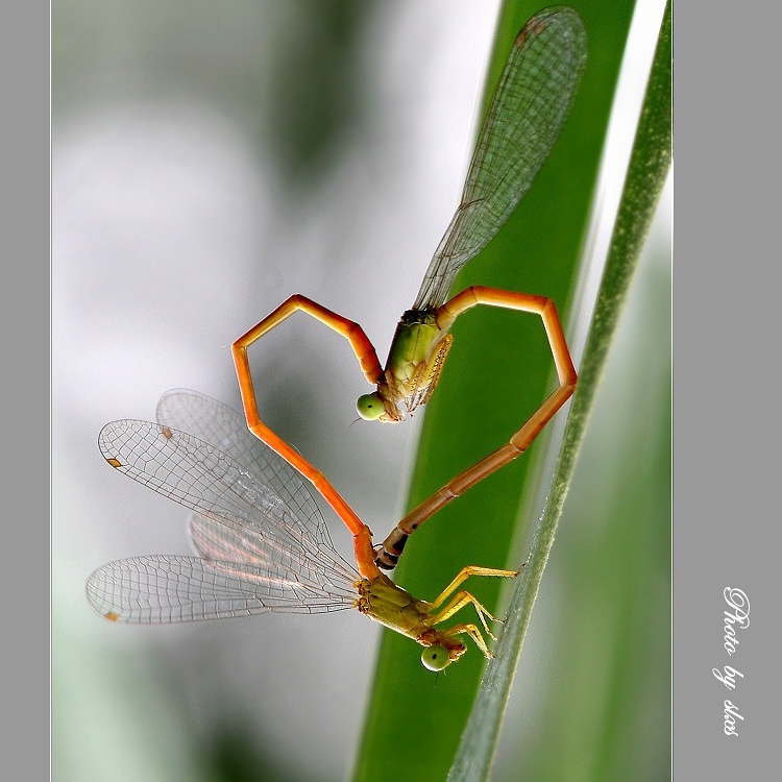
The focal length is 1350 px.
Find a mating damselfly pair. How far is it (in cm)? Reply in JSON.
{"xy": [264, 470], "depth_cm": 7.9}
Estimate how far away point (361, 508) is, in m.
0.076
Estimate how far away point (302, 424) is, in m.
0.078
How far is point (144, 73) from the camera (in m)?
0.078
